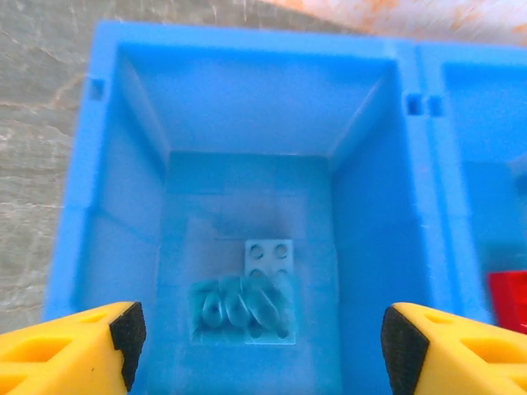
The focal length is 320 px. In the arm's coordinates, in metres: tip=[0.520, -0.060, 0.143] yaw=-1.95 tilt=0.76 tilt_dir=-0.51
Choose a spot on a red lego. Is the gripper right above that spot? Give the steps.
Red lego: pixel (507, 284)
Spot straight below the gripper: (245, 308)
Gap right in the picture ≈ 0.180 m
Gap up in the picture ≈ 0.011 m
Picture right, in the arm's axes = (cos(yaw), sin(yaw)) = (cos(-1.95), sin(-1.95)) = (-0.370, -0.929)
Picture up, in the arm's axes = (-sin(yaw), cos(yaw)) = (0.929, -0.370)
Move = gap right × picture right + gap up × picture up = 0.180 × (-0.370, -0.929) + 0.011 × (0.929, -0.370) = (-0.056, -0.171) m
New position = tip + move = (0.520, -0.060) + (-0.056, -0.171) = (0.464, -0.231) m
Length of the move = √((-0.056)² + (-0.171)²) = 0.180 m
Lined up (within 0.02 m)? 0.180 ≥ 0.02, so no
